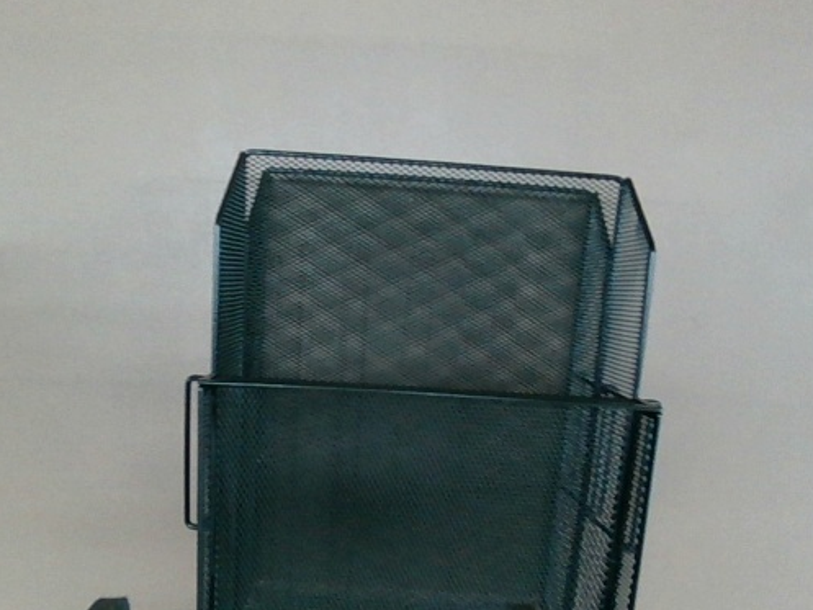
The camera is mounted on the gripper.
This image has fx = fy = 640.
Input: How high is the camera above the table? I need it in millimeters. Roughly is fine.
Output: The camera is at 481 mm.
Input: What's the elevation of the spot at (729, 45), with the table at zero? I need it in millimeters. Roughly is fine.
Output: It's 0 mm up.
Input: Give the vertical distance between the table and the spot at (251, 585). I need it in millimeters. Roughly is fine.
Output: It's 22 mm up.
